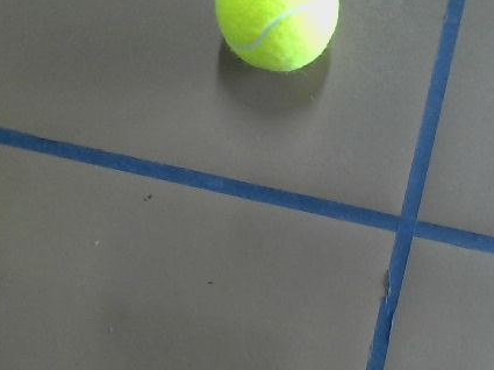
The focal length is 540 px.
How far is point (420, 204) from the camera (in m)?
0.33
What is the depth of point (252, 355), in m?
0.33
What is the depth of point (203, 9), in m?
0.34
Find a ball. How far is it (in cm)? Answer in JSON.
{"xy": [278, 22], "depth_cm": 27.6}
